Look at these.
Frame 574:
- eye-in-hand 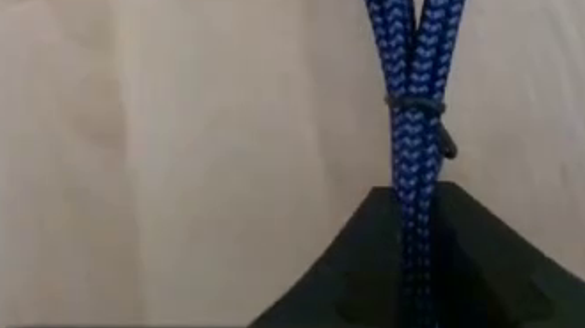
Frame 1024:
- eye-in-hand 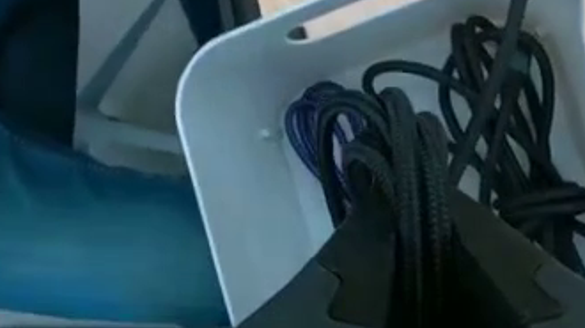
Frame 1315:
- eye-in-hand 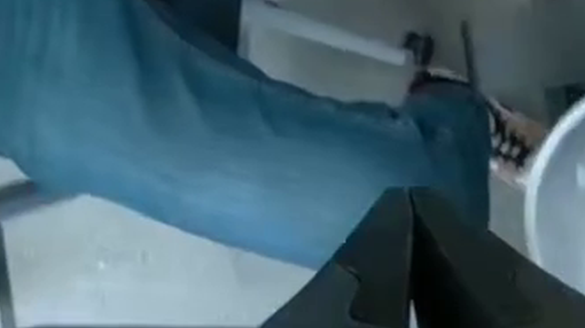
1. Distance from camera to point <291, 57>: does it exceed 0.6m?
yes
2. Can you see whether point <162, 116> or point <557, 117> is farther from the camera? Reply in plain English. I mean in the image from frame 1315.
The farther one is point <162, 116>.
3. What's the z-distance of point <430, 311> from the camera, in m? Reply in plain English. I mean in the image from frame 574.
I'd estimate 0.090m.
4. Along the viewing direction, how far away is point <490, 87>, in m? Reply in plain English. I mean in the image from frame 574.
Looks like 0.123m.
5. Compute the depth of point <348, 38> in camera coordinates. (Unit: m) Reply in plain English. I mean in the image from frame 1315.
Its depth is about 0.915m.
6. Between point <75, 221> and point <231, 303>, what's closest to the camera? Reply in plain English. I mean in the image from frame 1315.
That's point <231, 303>.
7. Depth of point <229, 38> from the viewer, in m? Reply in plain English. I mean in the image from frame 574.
Close to 0.135m.
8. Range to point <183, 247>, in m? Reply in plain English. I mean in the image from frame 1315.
Its depth is about 1.248m.
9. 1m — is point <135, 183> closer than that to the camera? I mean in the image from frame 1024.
yes
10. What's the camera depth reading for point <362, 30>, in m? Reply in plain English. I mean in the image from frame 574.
I'd say 0.129m.
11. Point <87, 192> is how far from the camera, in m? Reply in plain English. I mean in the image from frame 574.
Close to 0.143m.
